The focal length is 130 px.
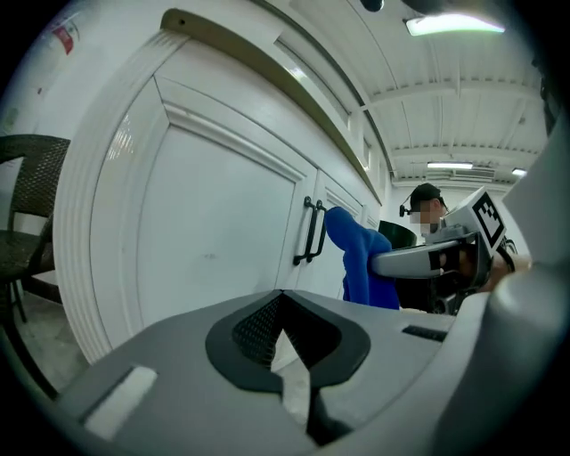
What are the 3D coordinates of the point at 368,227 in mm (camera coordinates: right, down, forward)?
(355, 8, 515)

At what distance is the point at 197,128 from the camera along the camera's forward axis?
11.2cm

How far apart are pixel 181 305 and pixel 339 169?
0.400 meters

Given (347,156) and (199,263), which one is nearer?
(199,263)

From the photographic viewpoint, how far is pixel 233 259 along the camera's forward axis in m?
0.164

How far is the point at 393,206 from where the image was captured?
339.3cm

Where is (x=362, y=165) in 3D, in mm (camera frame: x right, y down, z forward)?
(239, -186, 360)

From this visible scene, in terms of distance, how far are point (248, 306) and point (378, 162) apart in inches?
131.25

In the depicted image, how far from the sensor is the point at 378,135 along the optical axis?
213.3 cm

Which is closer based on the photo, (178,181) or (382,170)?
(178,181)

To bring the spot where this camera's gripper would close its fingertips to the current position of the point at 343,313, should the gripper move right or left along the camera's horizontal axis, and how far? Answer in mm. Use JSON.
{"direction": "right", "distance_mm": 27}

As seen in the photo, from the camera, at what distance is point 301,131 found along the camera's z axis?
8.31 inches

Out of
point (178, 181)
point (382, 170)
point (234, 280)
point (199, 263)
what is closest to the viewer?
point (178, 181)

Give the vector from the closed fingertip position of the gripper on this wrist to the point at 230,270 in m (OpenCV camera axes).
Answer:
(-0.078, 0.004, 0.052)

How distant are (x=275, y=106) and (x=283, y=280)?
28.9cm

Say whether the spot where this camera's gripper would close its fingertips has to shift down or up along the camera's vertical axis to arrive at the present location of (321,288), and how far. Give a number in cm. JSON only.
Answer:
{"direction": "down", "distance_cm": 10.7}

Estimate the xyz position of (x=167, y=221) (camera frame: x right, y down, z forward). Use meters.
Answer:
(-0.116, -0.004, 0.110)

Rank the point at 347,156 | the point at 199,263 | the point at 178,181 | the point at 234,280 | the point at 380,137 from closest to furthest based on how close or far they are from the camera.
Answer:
the point at 178,181 → the point at 199,263 → the point at 234,280 → the point at 347,156 → the point at 380,137

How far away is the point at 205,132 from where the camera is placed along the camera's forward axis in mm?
118

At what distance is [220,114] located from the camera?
0.401 feet

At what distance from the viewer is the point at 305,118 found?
21.4cm

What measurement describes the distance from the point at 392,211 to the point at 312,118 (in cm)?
449.3

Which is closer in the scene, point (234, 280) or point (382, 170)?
point (234, 280)

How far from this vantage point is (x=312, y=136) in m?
0.231

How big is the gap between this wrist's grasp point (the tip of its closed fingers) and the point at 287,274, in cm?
12.4

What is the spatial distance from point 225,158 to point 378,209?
2.486 feet

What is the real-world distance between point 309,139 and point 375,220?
1.710 feet
